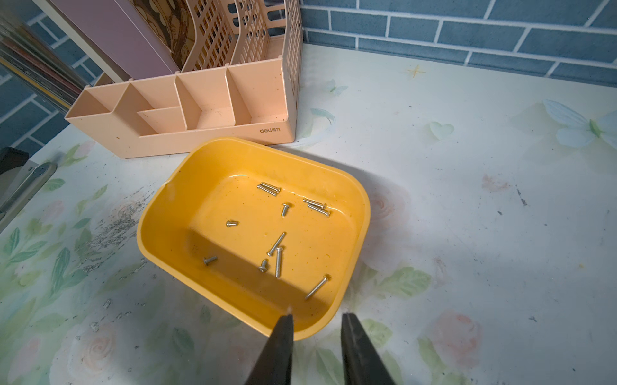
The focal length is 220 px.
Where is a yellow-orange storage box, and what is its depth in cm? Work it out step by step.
Location: (362, 212)
Endpoints: (214, 302), (304, 158)
Size in the image = sqrt((304 - 214)^2 + (302 - 158)^2) = 170 px
Physical size ≈ 17.0 cm
Depth = focal length * physical size / size in the image = 220 * 17.0 / 170 = 22.0 cm
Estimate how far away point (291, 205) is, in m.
0.309
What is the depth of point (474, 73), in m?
0.382
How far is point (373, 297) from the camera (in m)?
0.241
